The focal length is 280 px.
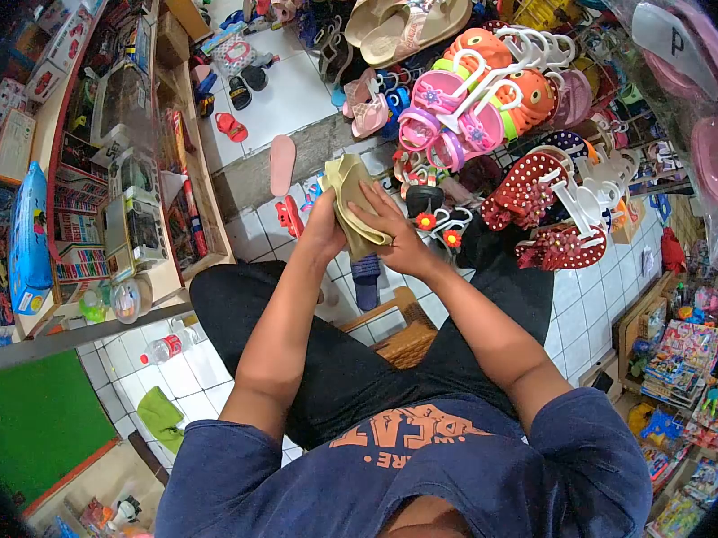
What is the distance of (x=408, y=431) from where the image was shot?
0.922 ft

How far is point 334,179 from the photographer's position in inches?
15.94

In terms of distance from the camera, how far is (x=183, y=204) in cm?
62.1

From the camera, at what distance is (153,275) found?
0.456 m

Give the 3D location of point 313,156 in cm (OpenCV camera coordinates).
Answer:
(-17.3, -42.3, 96.7)

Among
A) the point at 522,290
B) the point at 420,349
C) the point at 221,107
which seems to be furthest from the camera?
the point at 221,107

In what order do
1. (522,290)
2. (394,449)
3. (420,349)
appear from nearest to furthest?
(394,449) → (522,290) → (420,349)

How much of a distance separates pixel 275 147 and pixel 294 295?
0.718 m

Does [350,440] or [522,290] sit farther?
[522,290]

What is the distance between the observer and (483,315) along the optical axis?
38.1 cm

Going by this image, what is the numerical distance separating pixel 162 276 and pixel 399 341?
522 mm

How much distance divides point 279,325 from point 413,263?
22.0cm

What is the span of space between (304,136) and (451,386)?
3.074 feet

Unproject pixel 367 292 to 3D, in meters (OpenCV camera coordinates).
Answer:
(0.032, 0.086, 0.996)

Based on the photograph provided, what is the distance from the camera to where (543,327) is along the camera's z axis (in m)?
0.418

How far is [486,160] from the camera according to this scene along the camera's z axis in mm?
577

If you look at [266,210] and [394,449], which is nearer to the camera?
[394,449]

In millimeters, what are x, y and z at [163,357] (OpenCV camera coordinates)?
(-725, 329, 792)

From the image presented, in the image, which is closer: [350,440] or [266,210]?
[350,440]

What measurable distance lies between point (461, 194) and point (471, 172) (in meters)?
0.102

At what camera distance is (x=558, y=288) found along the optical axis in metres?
1.015

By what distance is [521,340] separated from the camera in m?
0.344

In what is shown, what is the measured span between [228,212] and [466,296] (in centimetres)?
93.4
